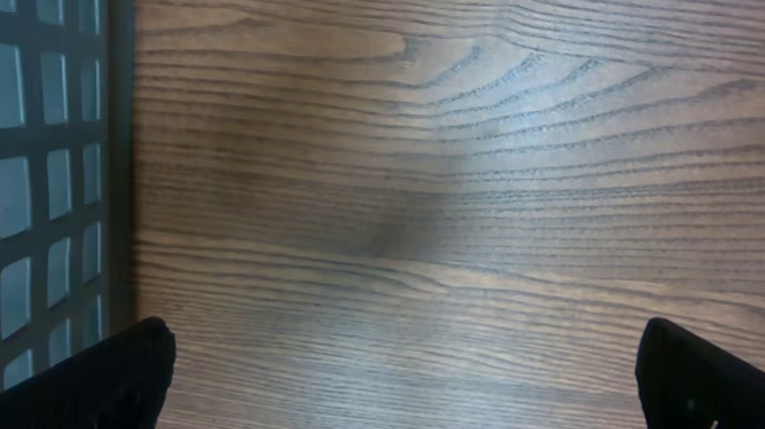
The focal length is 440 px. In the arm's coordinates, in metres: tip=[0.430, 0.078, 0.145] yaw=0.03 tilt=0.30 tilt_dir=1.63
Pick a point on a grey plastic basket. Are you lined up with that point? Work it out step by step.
Grey plastic basket: at (51, 90)
Spot straight below the gripper: (400, 206)
Error right in the image ≈ -0.127 m
Error up in the image ≈ 0.058 m
Image right, in the arm's axes = (cos(yaw), sin(yaw)) = (cos(0.03), sin(0.03)) = (1.000, 0.030)
Image up, in the arm's axes = (-sin(yaw), cos(yaw)) = (-0.030, 1.000)
Move = error right × image right + error up × image up = -0.127 × (1.000, 0.030) + 0.058 × (-0.030, 1.000) = (-0.129, 0.054) m
New position = tip + move = (0.430, 0.078) + (-0.129, 0.054) = (0.301, 0.132) m
Length of the move = √((-0.129)² + 0.054²) = 0.140 m
Lined up (within 0.02 m)? 0.140 ≥ 0.02, so no
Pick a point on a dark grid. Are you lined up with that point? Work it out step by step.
Dark grid: at (12, 28)
Spot straight below the gripper: (400, 206)
Error right in the image ≈ -0.123 m
Error up in the image ≈ 0.077 m
Image right, in the arm's axes = (cos(yaw), sin(yaw)) = (cos(0.03), sin(0.03)) = (1.000, 0.030)
Image up, in the arm's axes = (-sin(yaw), cos(yaw)) = (-0.030, 1.000)
Move = error right × image right + error up × image up = -0.123 × (1.000, 0.030) + 0.077 × (-0.030, 1.000) = (-0.125, 0.073) m
New position = tip + move = (0.430, 0.078) + (-0.125, 0.073) = (0.305, 0.151) m
Length of the move = √((-0.125)² + 0.073²) = 0.145 m
Lined up (within 0.02 m)? 0.145 ≥ 0.02, so no
